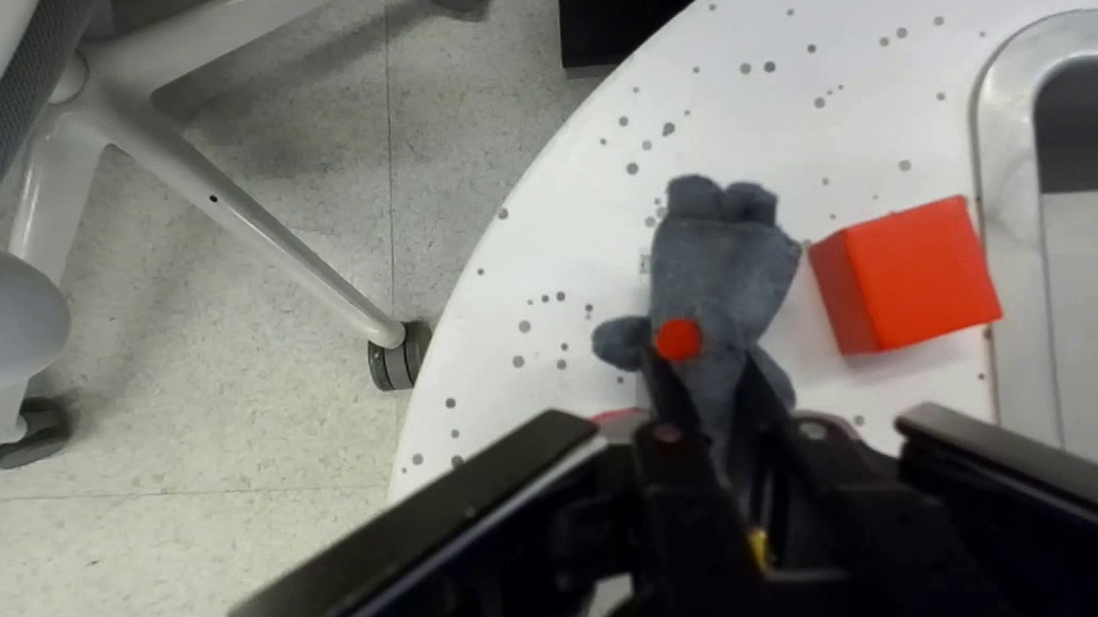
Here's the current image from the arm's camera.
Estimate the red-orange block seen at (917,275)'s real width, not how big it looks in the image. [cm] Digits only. 3.7
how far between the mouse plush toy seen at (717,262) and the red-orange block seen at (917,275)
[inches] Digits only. 1.8
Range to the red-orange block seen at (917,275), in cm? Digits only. 17.1
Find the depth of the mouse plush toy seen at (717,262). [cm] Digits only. 16.2
